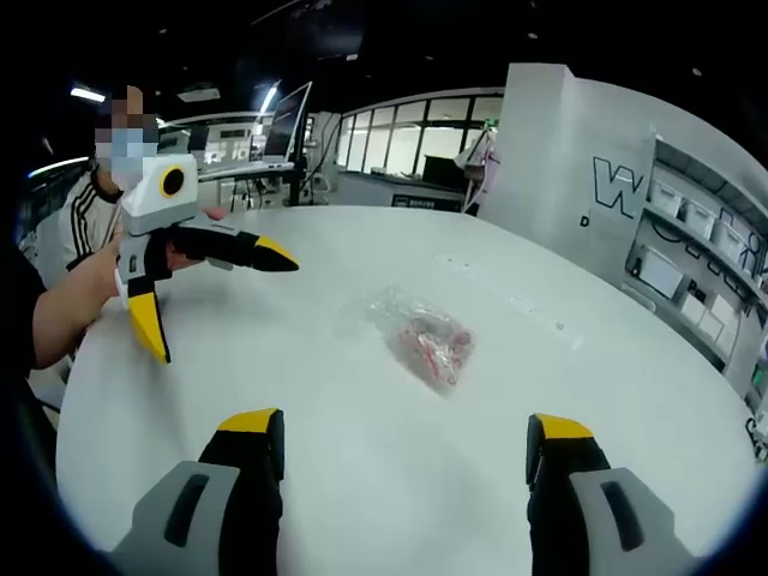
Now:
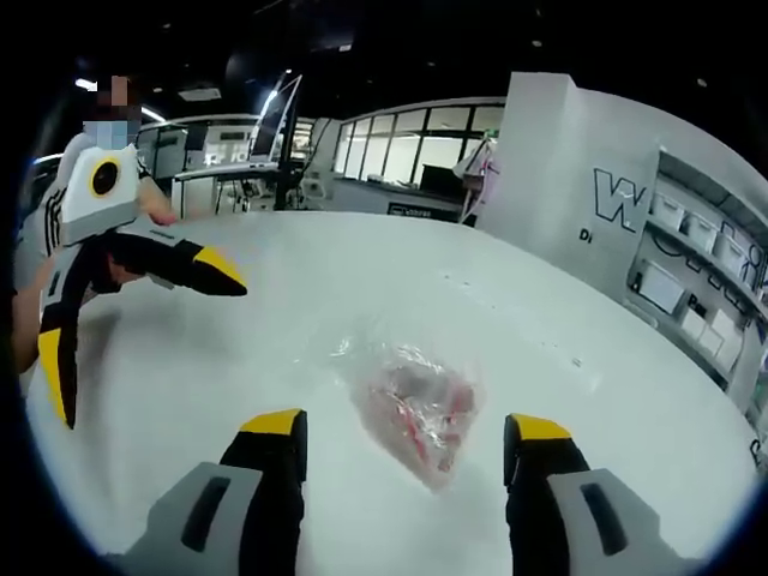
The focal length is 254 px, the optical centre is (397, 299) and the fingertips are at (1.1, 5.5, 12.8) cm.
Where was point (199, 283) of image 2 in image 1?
[258, 263]
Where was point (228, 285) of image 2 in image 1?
[284, 263]
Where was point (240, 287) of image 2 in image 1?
[294, 264]
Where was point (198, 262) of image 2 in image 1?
[259, 246]
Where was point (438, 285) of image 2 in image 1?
[442, 267]
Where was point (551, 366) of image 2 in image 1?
[549, 343]
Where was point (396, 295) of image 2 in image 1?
[410, 274]
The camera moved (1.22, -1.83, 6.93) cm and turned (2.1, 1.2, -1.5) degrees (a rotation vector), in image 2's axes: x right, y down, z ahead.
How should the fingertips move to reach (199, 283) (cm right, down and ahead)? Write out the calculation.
In image 1: (258, 263)
Lens distortion: too large to triangulate
Depth ~ 14.3 cm
Right of the camera ~ -14.4 cm
Down from the camera ~ -1.1 cm
Offset = (right, down, depth) - fingertips = (-14.4, -1.1, 14.3) - (1.1, 5.5, 12.8) = (-15.5, -6.6, 1.5) cm
Between the fingers? no
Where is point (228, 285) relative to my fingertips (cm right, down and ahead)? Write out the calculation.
In image 1: (284, 263)
Lens distortion: too large to triangulate
Depth ~ 14.9 cm
Right of the camera ~ -11.8 cm
Down from the camera ~ -1.0 cm
Offset = (right, down, depth) - fingertips = (-11.8, -1.0, 14.9) - (1.1, 5.5, 12.8) = (-12.9, -6.5, 2.1) cm
Between the fingers? no
